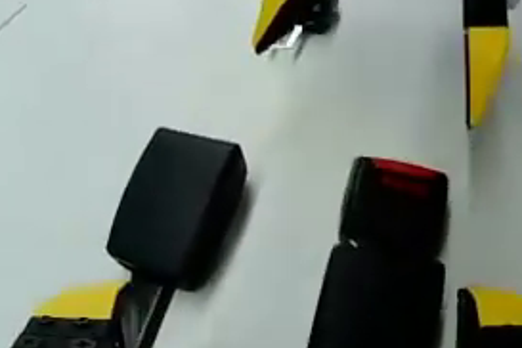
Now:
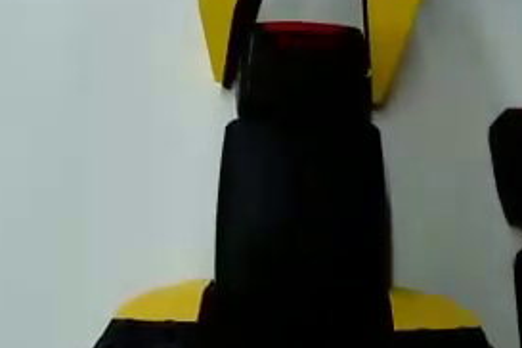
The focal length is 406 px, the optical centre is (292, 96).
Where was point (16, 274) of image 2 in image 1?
[23, 188]
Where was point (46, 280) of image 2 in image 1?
[39, 195]
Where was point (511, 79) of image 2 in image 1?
[404, 140]
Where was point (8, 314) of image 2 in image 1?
[8, 209]
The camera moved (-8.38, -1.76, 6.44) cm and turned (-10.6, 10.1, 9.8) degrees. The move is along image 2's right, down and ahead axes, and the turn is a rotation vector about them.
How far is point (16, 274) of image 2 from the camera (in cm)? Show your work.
In image 1: (23, 188)
Lens distortion: too large to triangulate
Depth by eye ≈ 12.0 cm
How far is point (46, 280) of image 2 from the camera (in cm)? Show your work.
In image 1: (39, 195)
Lens distortion: too large to triangulate
Depth by eye ≈ 12.0 cm
